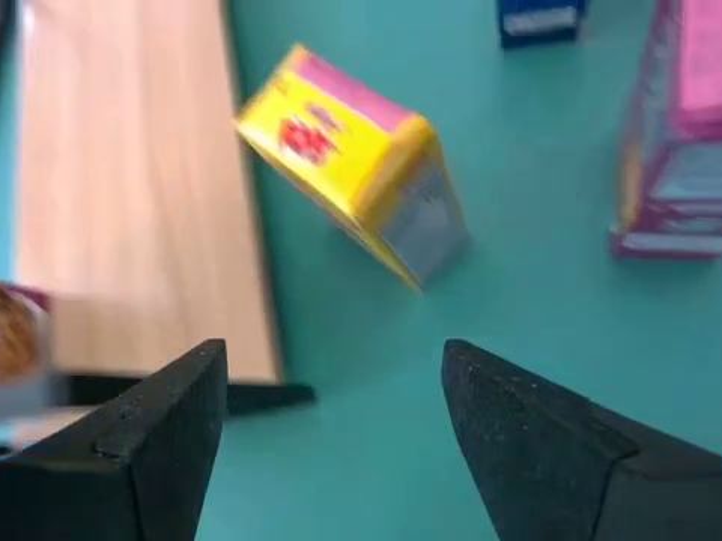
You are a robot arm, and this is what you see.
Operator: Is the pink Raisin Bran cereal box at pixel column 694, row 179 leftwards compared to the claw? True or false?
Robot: False.
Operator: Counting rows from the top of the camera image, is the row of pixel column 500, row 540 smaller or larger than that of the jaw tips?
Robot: Larger.
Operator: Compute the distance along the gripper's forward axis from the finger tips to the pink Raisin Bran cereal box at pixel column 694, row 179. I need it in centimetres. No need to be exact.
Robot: 5 cm.
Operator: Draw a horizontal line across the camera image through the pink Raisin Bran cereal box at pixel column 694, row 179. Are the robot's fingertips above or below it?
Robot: Below.
